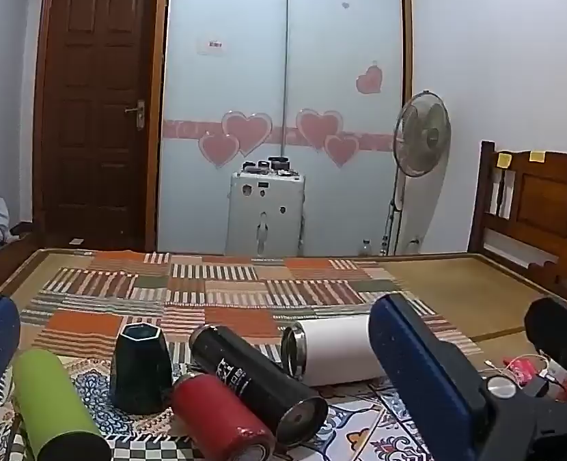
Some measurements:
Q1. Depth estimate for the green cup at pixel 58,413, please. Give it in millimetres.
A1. Roughly 298 millimetres.

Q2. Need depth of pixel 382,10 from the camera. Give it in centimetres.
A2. Its depth is about 236.1 centimetres.

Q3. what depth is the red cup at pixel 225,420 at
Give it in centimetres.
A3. Depth: 34.4 centimetres.

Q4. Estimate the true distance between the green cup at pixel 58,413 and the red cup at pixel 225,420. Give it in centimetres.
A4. About 14.5 centimetres, straight-line.

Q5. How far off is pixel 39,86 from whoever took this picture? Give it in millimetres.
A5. Close to 2488 millimetres.

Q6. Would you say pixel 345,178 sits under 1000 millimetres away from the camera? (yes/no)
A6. no

